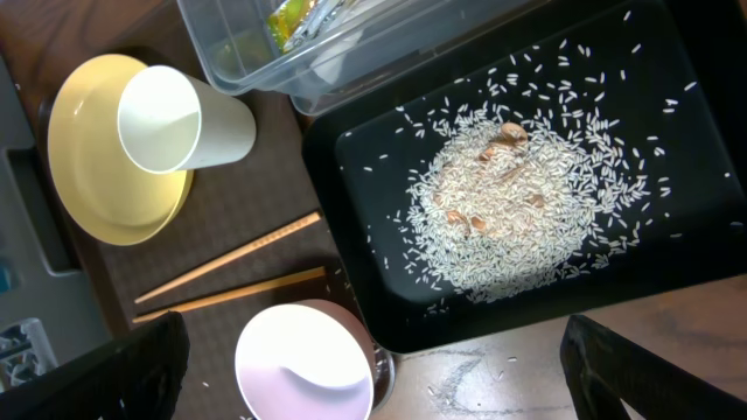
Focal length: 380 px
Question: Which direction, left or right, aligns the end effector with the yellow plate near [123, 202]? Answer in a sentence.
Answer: That's left.

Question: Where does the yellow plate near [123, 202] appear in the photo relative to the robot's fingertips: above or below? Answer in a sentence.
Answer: The yellow plate near [123, 202] appears above the robot's fingertips in the photo.

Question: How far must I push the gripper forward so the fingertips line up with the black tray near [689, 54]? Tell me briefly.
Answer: 18.5 centimeters or so.

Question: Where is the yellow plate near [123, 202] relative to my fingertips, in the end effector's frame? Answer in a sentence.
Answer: Go 25.9 centimeters left, 8.6 centimeters down and 28.5 centimeters forward.

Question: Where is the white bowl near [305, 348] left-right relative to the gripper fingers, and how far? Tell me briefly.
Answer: Should be 5.9 centimeters left.

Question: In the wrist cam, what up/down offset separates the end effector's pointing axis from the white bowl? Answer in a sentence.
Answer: Moving 18.4 centimeters down aligns it.

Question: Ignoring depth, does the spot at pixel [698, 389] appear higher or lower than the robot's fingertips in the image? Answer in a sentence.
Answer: In the image, the spot at pixel [698, 389] appears lower than the robot's fingertips.

